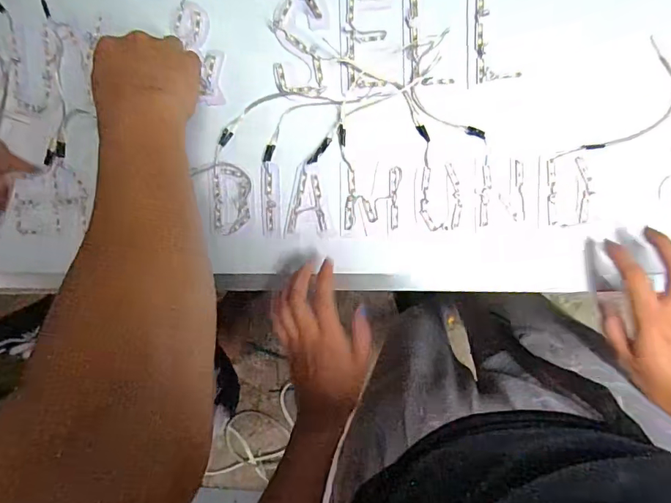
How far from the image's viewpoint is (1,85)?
0.544 metres

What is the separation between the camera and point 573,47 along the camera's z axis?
46.8 centimetres

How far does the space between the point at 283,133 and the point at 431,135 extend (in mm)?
157

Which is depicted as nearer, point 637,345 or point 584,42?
point 637,345

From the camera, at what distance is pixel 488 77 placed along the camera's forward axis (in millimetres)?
471

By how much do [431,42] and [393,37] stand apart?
0.040m

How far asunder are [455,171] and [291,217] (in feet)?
0.596

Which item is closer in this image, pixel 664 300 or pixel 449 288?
pixel 664 300

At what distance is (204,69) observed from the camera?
507 mm

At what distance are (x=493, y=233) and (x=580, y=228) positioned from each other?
8.5 cm

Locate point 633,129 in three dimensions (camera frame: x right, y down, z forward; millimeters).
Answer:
(290, -118, 457)

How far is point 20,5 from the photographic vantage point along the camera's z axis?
0.532 meters

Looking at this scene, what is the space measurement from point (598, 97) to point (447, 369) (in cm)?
31.8

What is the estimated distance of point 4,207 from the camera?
552mm

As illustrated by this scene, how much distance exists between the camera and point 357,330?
1.547 ft

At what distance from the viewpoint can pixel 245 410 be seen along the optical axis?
1.420 meters

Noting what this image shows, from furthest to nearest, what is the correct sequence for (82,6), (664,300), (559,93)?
(82,6) → (559,93) → (664,300)

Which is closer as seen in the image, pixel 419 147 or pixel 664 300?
pixel 664 300

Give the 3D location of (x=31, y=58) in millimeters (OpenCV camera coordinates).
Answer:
(-355, -225, 537)

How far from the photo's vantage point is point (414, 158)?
19.27 inches

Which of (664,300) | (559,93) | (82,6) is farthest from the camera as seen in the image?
(82,6)

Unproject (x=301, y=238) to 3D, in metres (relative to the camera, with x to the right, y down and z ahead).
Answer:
(-0.038, -0.015, 0.516)

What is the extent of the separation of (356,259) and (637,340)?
0.268m
